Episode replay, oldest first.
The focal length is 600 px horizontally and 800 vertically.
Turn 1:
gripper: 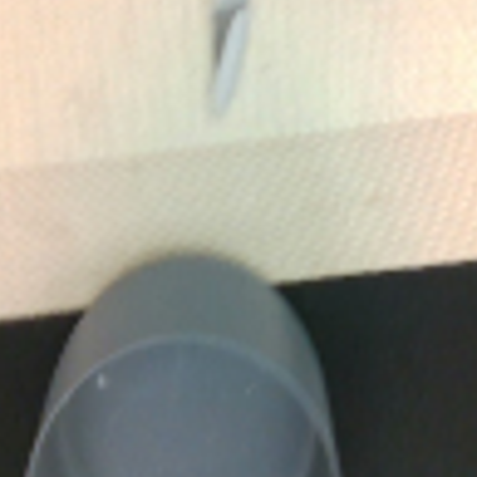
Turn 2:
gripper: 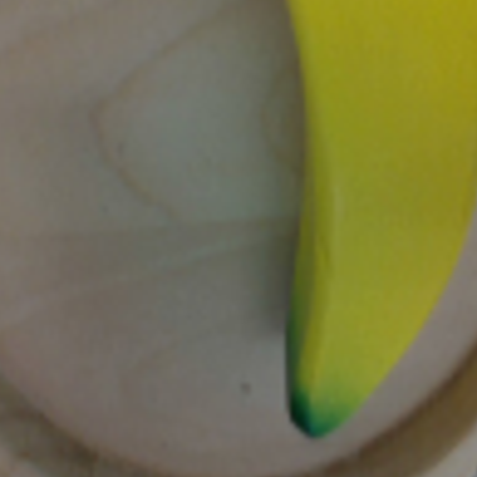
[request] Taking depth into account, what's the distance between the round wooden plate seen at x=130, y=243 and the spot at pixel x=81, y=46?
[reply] About 2.5 centimeters
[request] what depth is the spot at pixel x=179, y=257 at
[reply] About 10.2 centimeters
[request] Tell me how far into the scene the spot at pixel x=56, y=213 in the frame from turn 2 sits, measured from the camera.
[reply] About 10.0 centimeters
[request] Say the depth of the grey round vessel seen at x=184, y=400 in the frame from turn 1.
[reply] About 25.0 centimeters
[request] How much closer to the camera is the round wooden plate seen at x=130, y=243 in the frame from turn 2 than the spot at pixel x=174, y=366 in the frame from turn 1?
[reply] 14.3 centimeters
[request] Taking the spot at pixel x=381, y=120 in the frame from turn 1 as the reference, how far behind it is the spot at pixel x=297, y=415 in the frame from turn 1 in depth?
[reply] About 4.2 centimeters
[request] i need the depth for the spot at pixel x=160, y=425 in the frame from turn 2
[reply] About 11.3 centimeters
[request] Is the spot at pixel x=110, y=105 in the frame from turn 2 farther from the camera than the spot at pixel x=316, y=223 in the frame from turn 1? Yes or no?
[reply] No
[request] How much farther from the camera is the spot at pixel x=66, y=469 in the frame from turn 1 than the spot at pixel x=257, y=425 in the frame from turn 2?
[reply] 13.8 centimeters
